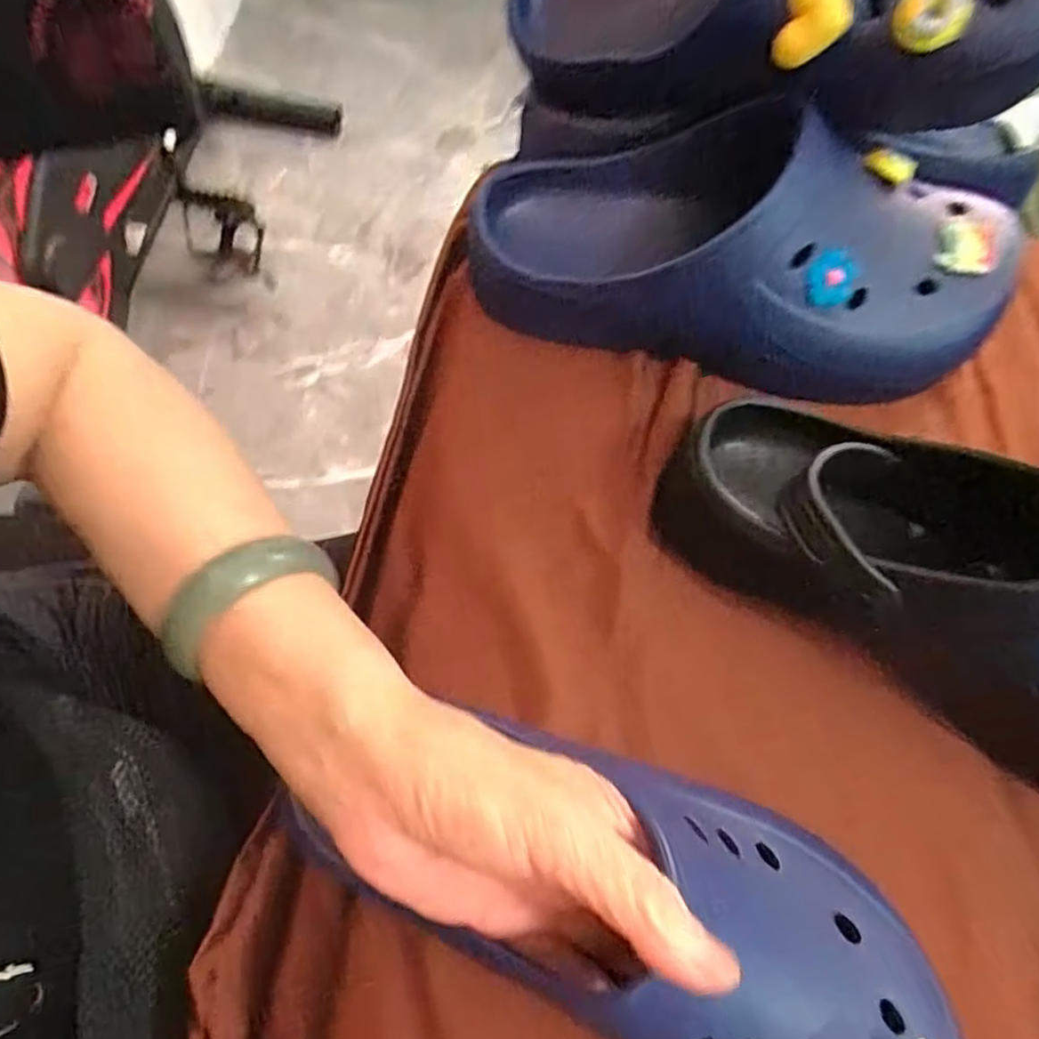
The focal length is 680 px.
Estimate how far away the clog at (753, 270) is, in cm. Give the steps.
Endpoints: (469, 211), (1016, 277)
True span ≈ 28.9 cm
Span in pixels = √((1016 − 469)² + (277 − 211)²) = 551 px
Distance from the camera = focal length × true span / span in pixels = 680 × 28.9 / 551 = 35.7 cm
